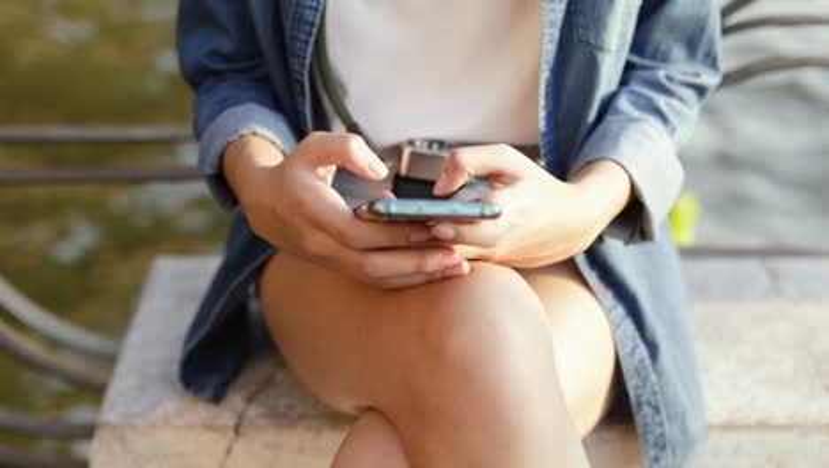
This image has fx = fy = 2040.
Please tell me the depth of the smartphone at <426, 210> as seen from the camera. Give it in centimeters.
Roughly 161.4 centimeters from the viewpoint.
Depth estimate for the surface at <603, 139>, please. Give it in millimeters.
It's about 1917 millimeters away.
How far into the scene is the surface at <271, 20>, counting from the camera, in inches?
78.9 inches, roughly.
